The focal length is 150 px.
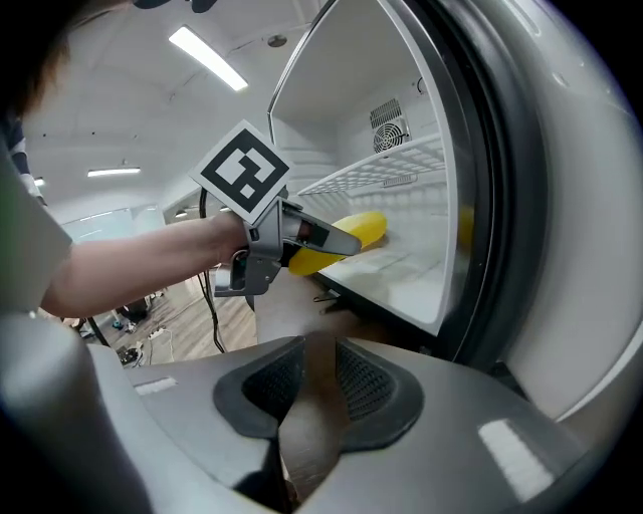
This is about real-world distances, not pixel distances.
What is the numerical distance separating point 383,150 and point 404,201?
134 millimetres

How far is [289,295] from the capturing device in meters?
0.353

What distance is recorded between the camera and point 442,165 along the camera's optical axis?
17.8cm

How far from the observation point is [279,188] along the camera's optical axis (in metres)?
0.116

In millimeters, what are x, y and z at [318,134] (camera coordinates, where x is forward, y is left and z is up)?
(372, 5, 374)

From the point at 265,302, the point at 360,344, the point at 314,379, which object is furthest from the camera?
the point at 265,302

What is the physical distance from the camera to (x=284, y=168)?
0.113 metres

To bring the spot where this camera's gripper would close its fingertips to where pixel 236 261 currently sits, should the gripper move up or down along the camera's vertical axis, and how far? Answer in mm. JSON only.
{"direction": "up", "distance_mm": 52}

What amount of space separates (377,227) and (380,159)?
91 millimetres

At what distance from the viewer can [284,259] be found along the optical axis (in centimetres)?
20.1

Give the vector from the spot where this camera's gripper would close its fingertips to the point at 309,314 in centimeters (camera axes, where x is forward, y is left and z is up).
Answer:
(16.8, 1.3, -4.9)

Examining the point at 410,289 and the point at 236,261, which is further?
the point at 410,289

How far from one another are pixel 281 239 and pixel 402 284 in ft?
0.559

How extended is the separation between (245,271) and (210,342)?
67.75 inches

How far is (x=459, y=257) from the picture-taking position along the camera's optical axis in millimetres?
87

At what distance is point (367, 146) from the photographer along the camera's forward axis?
33.7 cm

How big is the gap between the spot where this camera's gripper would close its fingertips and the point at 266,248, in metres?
0.080

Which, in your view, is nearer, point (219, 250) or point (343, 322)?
point (219, 250)

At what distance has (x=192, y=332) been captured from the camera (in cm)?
137.8

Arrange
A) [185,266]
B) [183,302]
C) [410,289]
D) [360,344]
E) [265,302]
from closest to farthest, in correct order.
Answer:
[360,344], [185,266], [410,289], [265,302], [183,302]

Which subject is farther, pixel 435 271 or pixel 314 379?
pixel 435 271

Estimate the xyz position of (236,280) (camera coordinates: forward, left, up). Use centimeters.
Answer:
(15.5, 9.3, -2.2)

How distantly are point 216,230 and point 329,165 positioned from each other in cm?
40.2

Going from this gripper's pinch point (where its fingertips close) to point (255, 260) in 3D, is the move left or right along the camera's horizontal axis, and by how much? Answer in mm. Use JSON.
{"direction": "left", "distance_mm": 60}

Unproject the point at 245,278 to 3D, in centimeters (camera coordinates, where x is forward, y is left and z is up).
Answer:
(15.4, 8.1, -2.0)

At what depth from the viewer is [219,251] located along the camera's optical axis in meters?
0.141

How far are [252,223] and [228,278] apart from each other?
8.5cm
